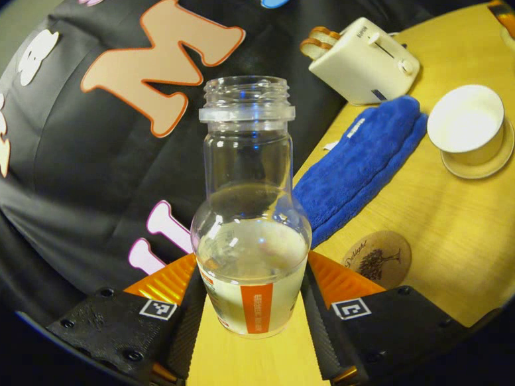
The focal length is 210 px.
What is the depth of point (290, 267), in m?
0.08
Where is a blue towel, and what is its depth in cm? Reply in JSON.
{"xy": [374, 158], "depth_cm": 25.0}
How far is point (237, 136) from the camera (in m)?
0.08
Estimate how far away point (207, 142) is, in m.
0.08
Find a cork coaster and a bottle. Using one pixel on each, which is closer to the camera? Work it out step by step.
Cork coaster: at (377, 256), depth ≈ 18.0 cm
Bottle: at (250, 228), depth ≈ 8.2 cm
Depths: 8.2 < 18.0
Answer: bottle
